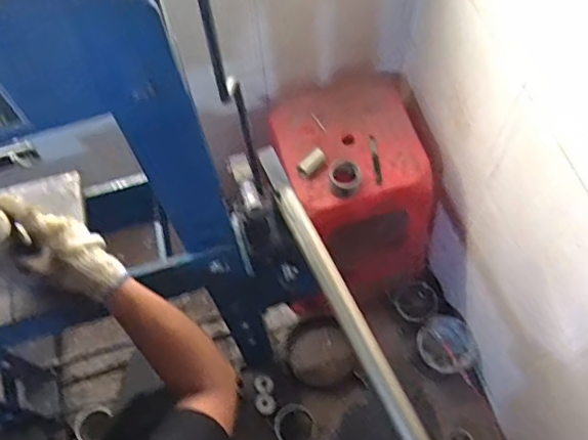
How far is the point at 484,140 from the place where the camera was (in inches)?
37.31

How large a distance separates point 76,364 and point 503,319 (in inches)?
36.73

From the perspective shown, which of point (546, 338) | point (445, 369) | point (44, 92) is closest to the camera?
point (44, 92)

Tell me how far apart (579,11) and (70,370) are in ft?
3.96

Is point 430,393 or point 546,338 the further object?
point 430,393

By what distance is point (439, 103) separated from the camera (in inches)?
42.41

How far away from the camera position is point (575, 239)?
2.504ft

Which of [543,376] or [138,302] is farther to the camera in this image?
[543,376]

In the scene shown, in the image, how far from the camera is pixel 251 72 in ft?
3.63

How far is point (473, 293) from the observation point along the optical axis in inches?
45.46

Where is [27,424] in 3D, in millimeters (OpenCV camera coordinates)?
(-545, 417, 1171)

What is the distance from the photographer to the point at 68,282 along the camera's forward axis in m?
0.69

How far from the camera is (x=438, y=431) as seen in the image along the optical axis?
3.889 ft

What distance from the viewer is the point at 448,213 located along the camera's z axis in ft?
3.89

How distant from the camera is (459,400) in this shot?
1231 millimetres

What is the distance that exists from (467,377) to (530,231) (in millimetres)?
468

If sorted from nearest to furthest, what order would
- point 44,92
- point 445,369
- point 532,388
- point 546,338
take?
point 44,92 < point 546,338 < point 532,388 < point 445,369

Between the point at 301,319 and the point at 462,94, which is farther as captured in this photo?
the point at 301,319

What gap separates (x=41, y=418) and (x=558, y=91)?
1170mm

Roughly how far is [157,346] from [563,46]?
0.63 meters

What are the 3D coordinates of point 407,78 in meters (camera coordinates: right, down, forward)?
(0.238, -0.298, 1.206)

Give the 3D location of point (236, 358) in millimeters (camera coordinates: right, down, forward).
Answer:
(-129, 309, 1276)

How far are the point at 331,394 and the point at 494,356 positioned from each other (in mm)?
362
